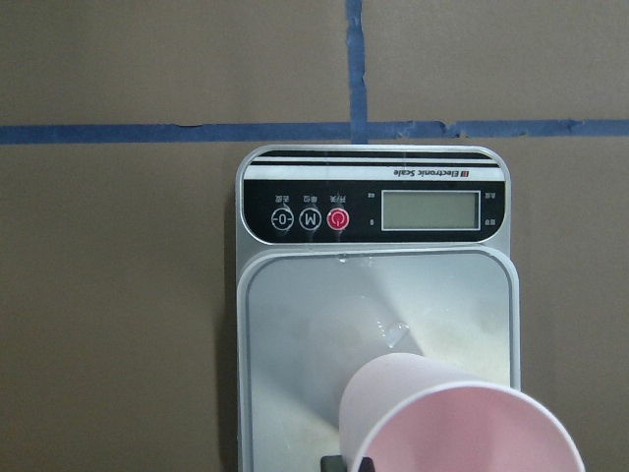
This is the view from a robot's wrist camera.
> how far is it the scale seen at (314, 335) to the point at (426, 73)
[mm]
162
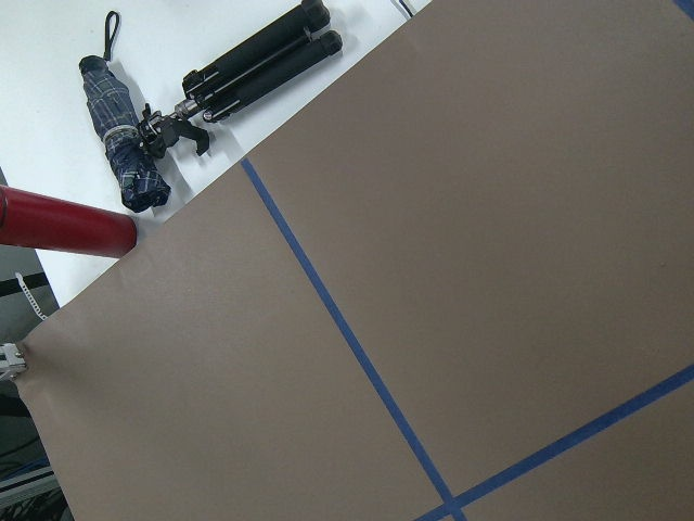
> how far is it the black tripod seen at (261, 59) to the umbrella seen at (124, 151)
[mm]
220
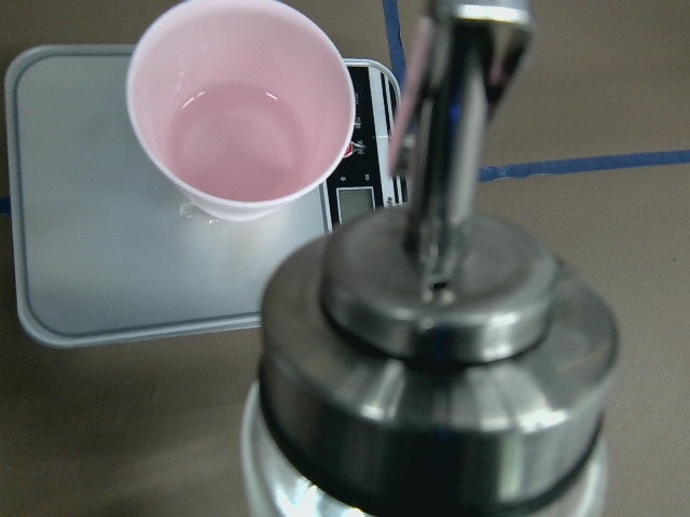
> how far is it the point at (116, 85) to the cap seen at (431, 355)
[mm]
209
